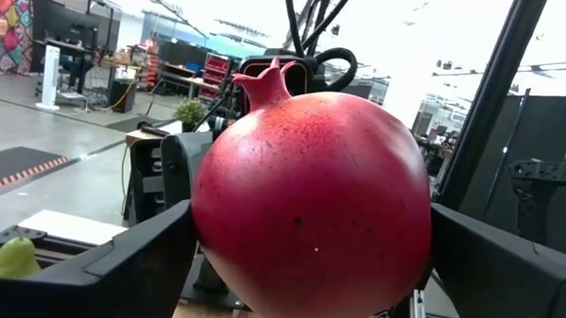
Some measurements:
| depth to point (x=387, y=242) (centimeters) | 7.9 |
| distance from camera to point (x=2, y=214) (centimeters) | 201.6 |
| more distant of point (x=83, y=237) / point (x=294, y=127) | point (x=83, y=237) |
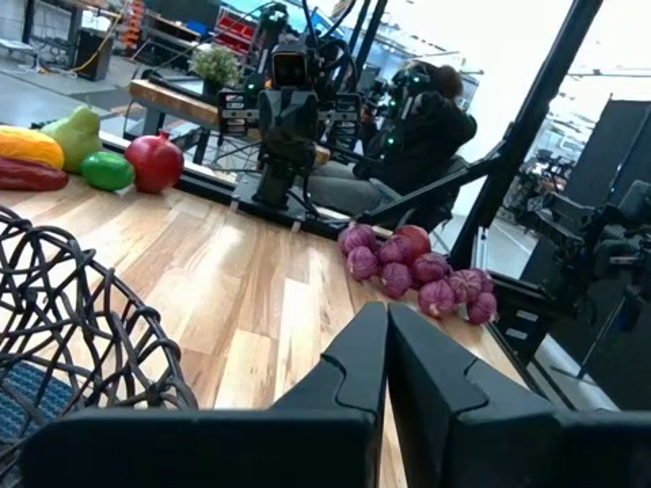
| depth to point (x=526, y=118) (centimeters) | 71.1 |
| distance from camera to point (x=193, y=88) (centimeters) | 187.2 |
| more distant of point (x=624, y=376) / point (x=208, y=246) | point (x=624, y=376) |
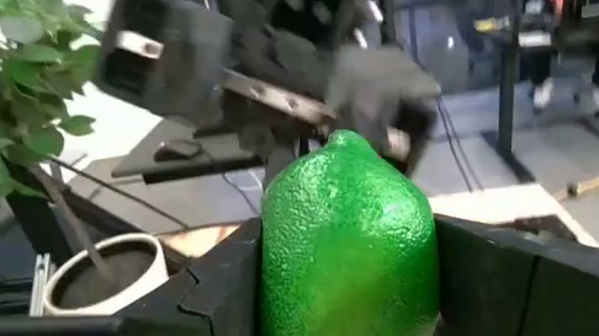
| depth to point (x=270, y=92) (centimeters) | 22.3 |
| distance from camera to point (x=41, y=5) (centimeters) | 30.5 |
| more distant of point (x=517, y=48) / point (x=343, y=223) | point (x=517, y=48) |
